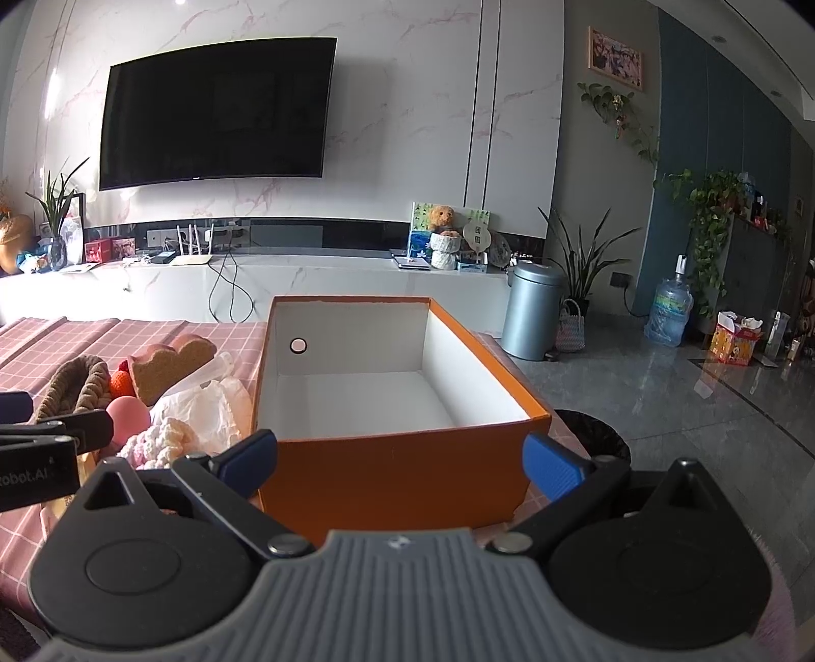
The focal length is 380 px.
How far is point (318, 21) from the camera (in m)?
1.295
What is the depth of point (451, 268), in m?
1.741
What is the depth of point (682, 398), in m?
1.378
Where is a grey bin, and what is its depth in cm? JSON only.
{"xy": [533, 309], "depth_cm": 154.4}
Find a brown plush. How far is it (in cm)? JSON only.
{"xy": [159, 366], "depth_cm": 38.1}
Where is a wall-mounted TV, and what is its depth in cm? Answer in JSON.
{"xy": [236, 109], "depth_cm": 134.3}
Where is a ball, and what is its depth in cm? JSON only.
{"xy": [128, 412], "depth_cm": 29.3}
